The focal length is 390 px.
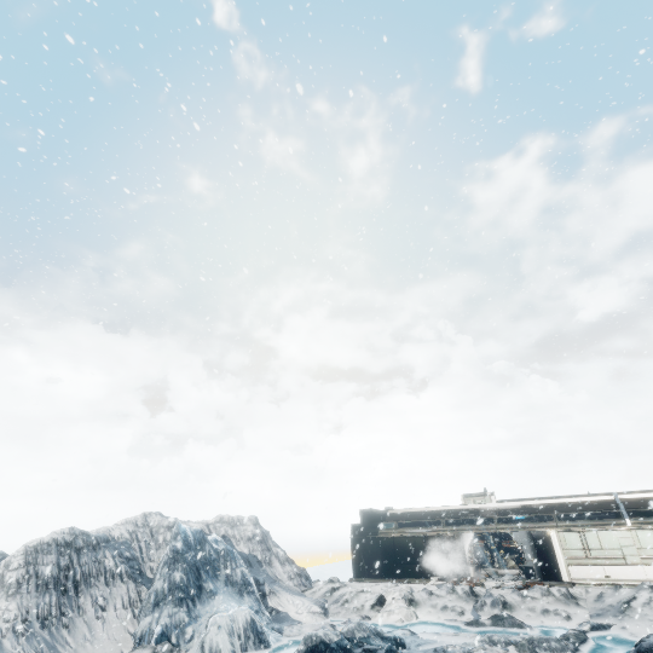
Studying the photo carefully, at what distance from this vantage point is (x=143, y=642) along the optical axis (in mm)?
16929

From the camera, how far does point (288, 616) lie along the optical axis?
69.0 feet

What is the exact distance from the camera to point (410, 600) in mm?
21566

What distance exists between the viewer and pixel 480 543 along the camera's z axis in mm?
32700

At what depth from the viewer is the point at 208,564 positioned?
73.4ft

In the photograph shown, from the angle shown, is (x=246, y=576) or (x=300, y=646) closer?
(x=300, y=646)

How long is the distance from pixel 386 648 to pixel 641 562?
16993mm

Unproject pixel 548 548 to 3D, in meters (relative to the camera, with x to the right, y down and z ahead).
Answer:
(13.61, 13.89, 23.75)

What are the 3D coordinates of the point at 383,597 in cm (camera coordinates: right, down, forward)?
(335, 1624, 2246)

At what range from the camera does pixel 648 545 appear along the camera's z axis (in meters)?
21.5

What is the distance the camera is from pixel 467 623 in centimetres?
1871

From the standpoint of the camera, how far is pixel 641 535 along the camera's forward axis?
71.7 feet

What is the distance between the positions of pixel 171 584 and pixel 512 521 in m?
27.4

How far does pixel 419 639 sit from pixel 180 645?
10469 mm

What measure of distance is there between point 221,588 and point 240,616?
14.3 feet

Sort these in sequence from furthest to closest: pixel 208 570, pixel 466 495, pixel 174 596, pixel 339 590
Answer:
1. pixel 466 495
2. pixel 339 590
3. pixel 208 570
4. pixel 174 596

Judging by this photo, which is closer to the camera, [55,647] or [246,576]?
[55,647]

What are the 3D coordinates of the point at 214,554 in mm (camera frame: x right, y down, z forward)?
(-6931, 14276, 23285)

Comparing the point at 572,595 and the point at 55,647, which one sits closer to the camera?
the point at 55,647

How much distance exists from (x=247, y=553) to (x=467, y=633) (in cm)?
1485

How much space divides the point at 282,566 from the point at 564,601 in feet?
55.8

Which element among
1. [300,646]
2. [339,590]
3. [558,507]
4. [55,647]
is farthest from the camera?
[558,507]

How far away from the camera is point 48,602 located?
55.3 ft
